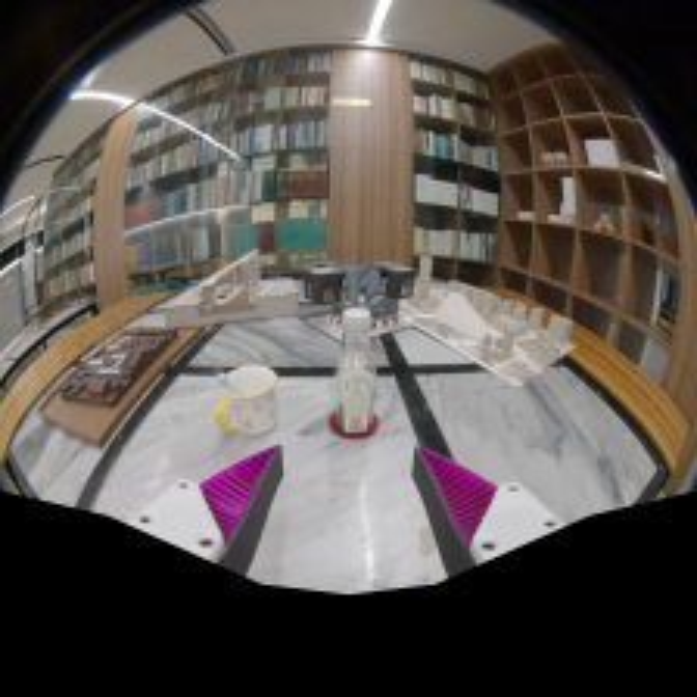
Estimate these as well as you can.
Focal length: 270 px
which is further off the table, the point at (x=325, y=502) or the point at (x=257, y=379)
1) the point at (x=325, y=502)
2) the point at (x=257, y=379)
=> 2) the point at (x=257, y=379)
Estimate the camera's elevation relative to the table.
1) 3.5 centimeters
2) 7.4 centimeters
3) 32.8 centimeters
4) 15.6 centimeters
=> 3) 32.8 centimeters
